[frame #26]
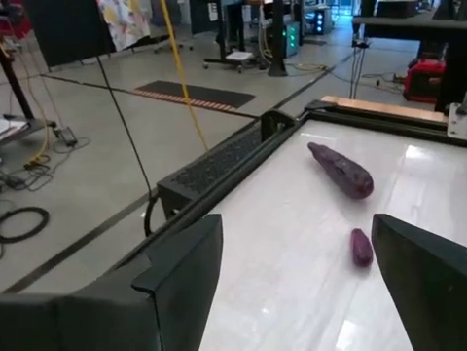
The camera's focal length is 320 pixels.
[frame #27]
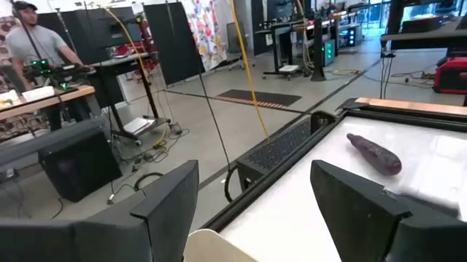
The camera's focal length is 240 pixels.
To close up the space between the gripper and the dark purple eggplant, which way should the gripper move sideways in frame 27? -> right
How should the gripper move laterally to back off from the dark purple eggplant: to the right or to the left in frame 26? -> left
